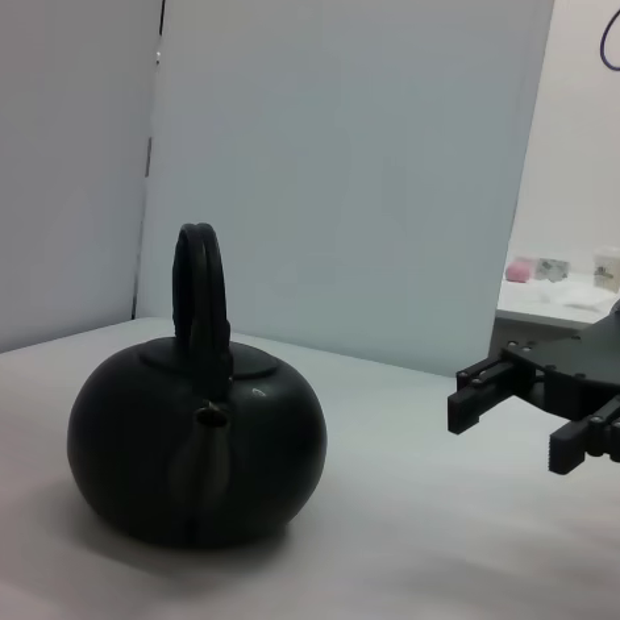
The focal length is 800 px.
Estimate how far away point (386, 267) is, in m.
0.834
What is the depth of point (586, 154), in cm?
175.1
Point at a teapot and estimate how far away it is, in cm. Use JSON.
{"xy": [196, 445], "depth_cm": 35.0}
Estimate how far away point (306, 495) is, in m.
0.400
